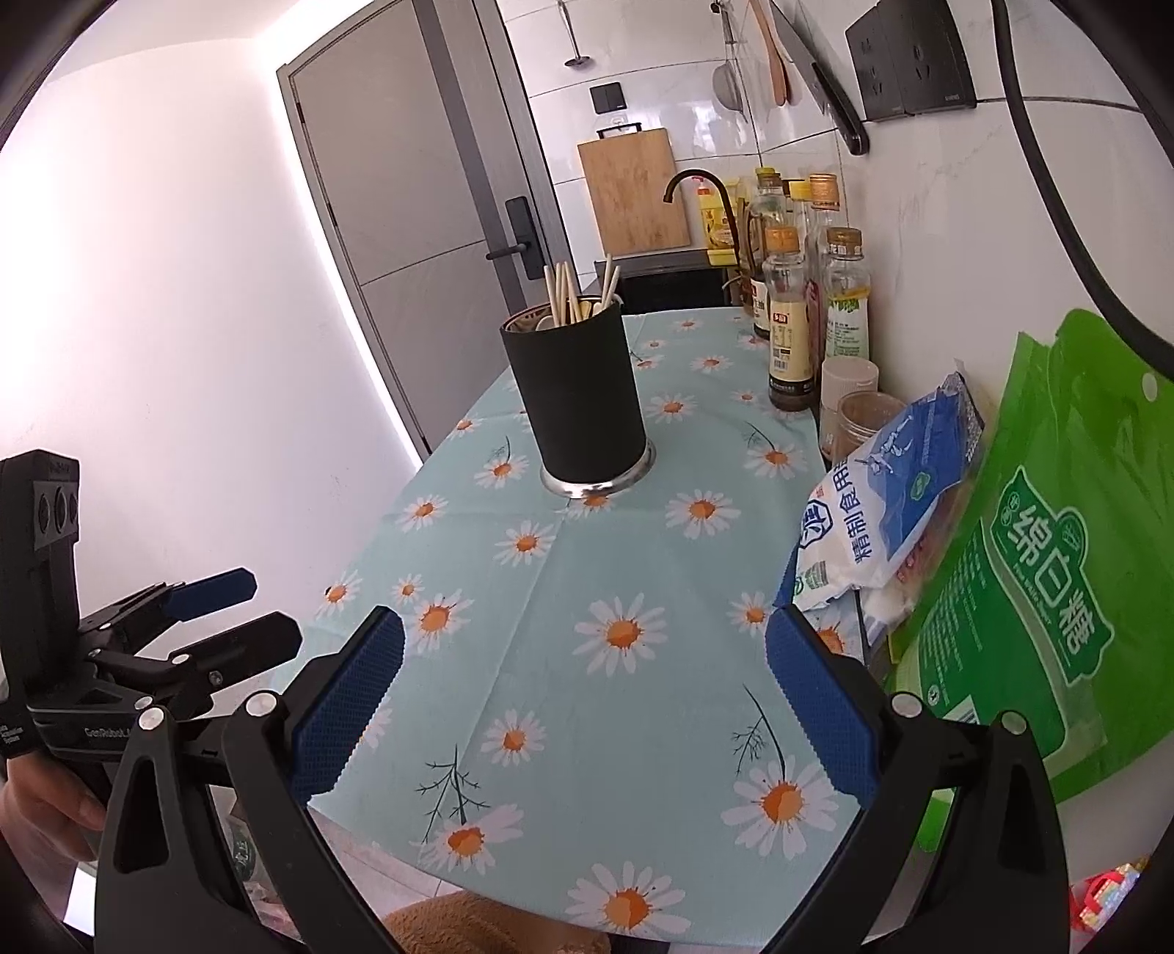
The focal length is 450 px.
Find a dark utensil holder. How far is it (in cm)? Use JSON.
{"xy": [572, 372], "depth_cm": 36.3}
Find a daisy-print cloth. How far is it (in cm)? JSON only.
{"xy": [585, 743], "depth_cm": 24.1}
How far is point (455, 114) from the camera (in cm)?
101.0
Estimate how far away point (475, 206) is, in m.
1.225
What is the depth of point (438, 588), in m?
0.378
